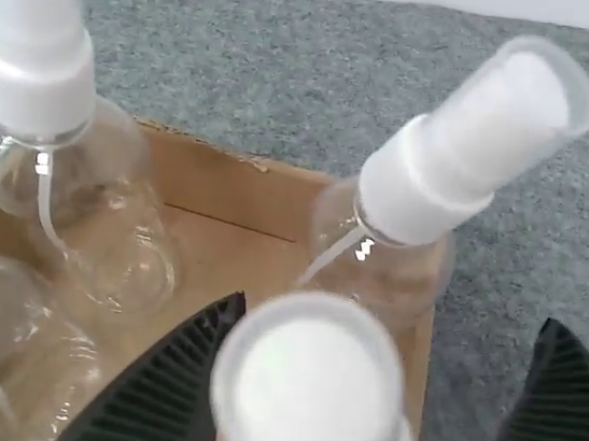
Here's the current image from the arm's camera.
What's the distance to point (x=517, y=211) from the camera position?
Somewhere near 0.313 m.
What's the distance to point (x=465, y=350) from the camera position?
Somewhere near 0.255 m.
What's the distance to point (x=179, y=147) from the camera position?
Somewhere near 0.246 m.
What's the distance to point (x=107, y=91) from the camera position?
Somewhere near 0.331 m.
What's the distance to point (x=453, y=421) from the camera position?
Somewhere near 0.234 m.
